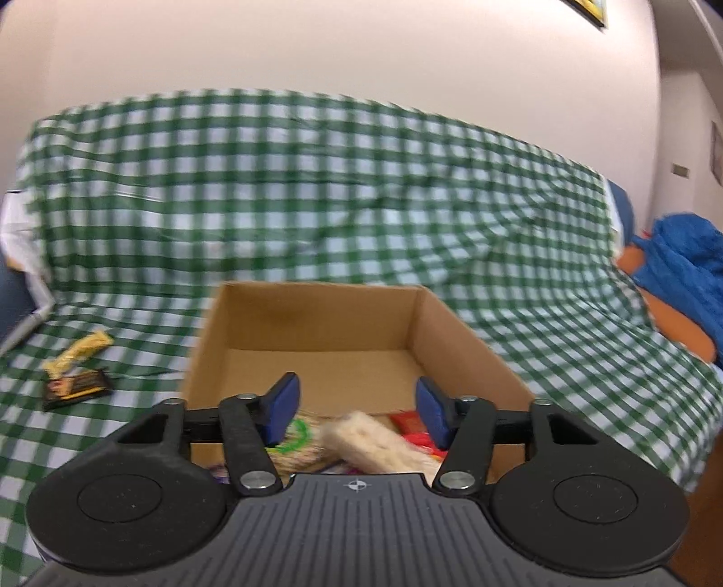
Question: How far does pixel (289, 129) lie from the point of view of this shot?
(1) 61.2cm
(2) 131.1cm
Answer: (1)

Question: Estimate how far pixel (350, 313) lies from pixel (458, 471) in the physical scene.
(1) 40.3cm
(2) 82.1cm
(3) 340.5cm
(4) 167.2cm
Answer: (1)

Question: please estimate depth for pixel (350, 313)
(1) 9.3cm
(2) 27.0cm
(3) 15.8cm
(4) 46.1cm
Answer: (4)

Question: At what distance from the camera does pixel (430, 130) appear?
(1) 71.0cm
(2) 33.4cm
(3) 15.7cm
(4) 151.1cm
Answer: (1)

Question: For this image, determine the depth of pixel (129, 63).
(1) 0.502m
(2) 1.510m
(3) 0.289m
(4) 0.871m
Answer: (1)

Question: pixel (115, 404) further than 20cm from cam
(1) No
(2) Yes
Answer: (2)

